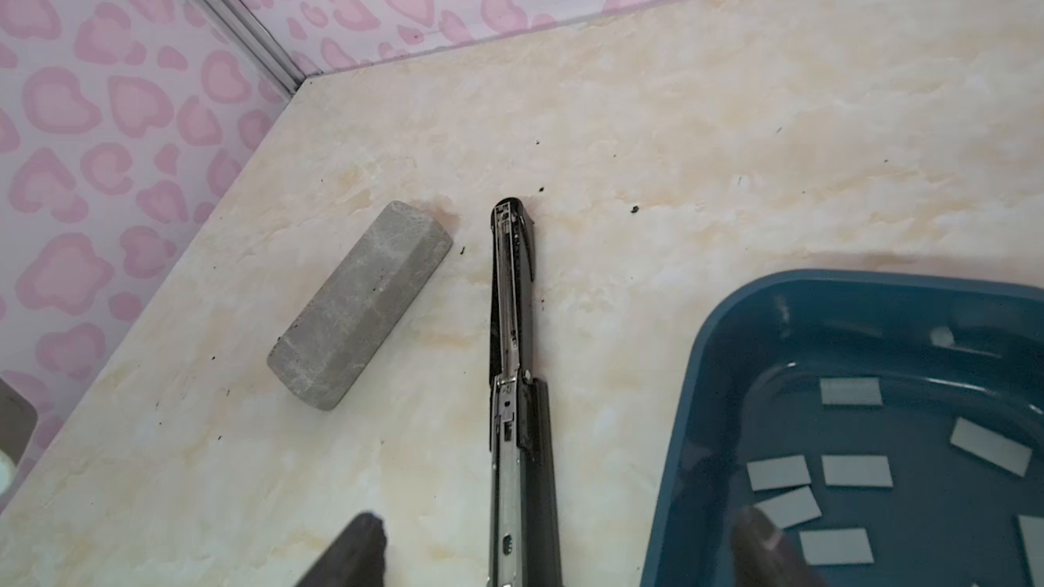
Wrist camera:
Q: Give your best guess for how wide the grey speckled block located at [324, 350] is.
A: Roughly 6.8 cm.
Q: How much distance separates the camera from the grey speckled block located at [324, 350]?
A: Roughly 39.2 cm.
